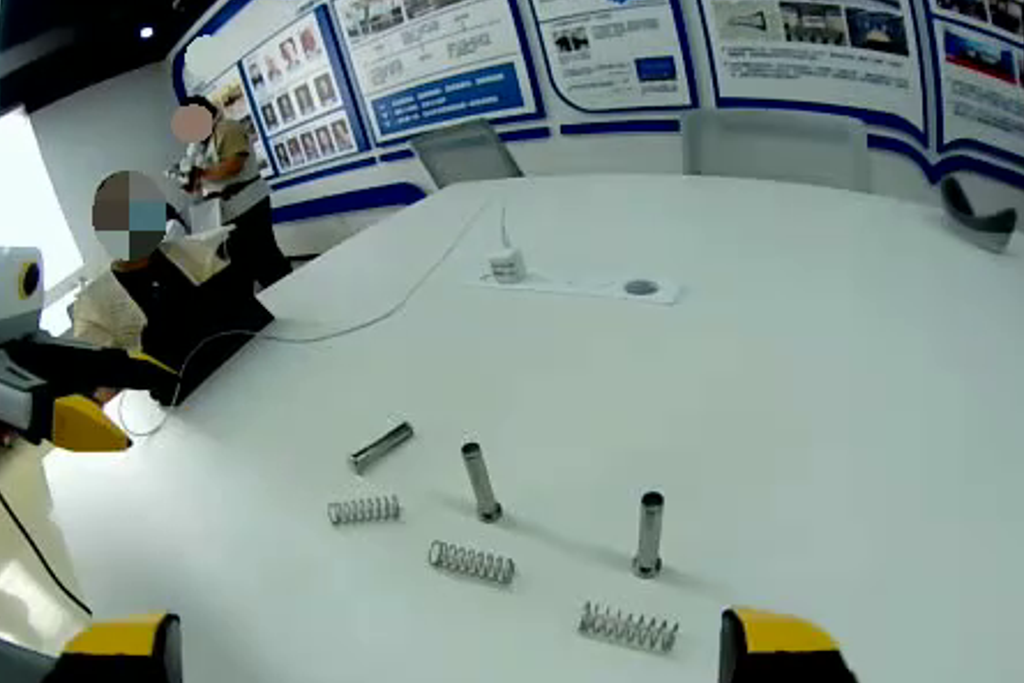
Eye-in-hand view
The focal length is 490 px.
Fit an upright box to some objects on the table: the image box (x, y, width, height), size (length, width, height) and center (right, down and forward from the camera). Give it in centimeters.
- metal pin: [632, 491, 32, 88], [1.3, 1.3, 5.7], [7.3, 10.0, 23.0] cm

